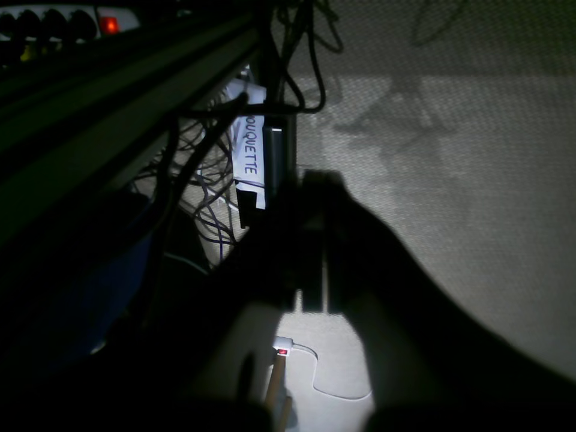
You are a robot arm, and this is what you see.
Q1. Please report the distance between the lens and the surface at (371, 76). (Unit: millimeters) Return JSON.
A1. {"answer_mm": 417}

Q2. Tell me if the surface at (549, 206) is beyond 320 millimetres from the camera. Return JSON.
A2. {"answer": true}

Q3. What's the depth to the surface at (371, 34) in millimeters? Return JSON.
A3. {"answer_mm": 392}

